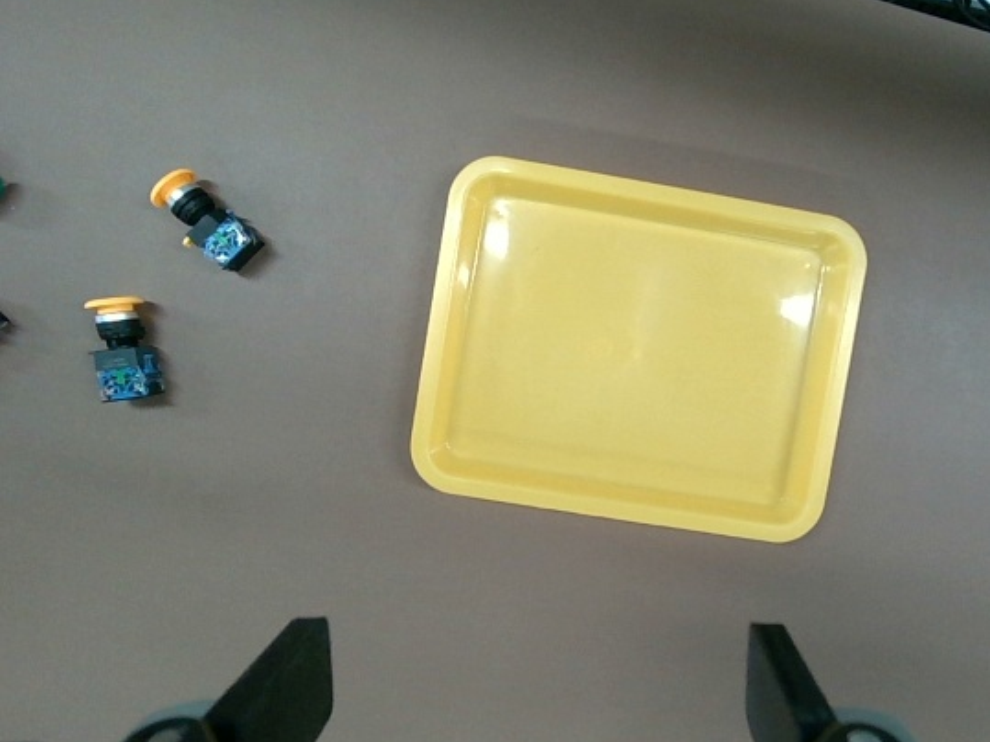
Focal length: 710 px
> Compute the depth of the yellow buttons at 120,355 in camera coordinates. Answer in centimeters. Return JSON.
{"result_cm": 54.3}
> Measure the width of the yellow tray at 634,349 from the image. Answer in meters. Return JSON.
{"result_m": 0.338}
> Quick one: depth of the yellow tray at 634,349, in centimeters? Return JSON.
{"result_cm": 58.6}
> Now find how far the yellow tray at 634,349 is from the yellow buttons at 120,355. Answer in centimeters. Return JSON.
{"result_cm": 40.1}
